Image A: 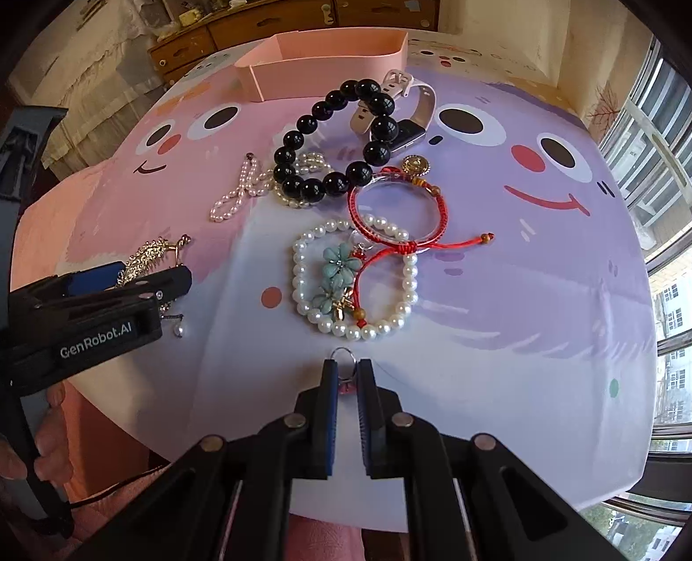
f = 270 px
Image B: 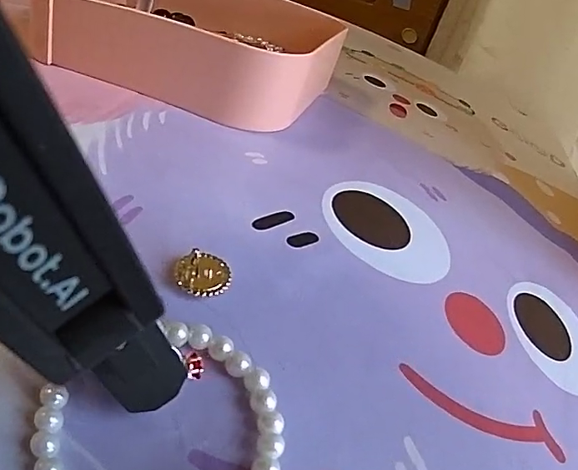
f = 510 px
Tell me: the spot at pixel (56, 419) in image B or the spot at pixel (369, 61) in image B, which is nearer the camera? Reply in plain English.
Of the spot at pixel (369, 61) in image B and the spot at pixel (56, 419) in image B, the one nearer the lens is the spot at pixel (56, 419) in image B.
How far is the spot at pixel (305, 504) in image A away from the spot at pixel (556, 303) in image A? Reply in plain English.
Measured in 3D, the distance from the spot at pixel (305, 504) in image A to the spot at pixel (556, 303) in image A is 18.5 cm.
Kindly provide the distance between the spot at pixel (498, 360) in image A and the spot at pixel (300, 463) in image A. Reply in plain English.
The spot at pixel (498, 360) in image A and the spot at pixel (300, 463) in image A sit about 11.3 cm from each other.
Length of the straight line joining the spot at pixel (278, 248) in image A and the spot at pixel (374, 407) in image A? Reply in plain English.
The estimated distance from the spot at pixel (374, 407) in image A to the spot at pixel (278, 248) in image A is 11.4 cm.
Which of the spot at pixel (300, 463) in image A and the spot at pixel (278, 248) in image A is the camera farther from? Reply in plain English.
Of the spot at pixel (300, 463) in image A and the spot at pixel (278, 248) in image A, the one with the larger depth is the spot at pixel (278, 248) in image A.
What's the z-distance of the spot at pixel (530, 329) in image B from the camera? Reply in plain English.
The spot at pixel (530, 329) in image B lies at roughly 22.7 cm from the camera.
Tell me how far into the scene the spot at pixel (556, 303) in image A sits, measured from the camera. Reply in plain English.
The spot at pixel (556, 303) in image A has a depth from the camera of 12.8 cm.
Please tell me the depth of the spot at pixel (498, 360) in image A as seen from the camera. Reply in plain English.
From where the picture was taken, the spot at pixel (498, 360) in image A is about 12.2 cm away.
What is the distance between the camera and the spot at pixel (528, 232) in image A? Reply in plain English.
Looking through the camera, the spot at pixel (528, 232) in image A is about 14.7 cm away.
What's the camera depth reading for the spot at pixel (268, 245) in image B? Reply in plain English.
The estimated depth of the spot at pixel (268, 245) in image B from the camera is 20.2 cm.
